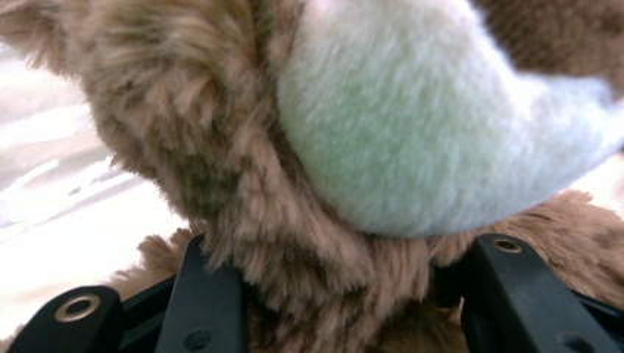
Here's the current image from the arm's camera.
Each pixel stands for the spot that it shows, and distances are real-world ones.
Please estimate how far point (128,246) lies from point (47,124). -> 0.135 meters
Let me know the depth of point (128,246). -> 0.231 meters
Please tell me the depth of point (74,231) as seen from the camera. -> 0.229 meters
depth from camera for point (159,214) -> 0.247 meters
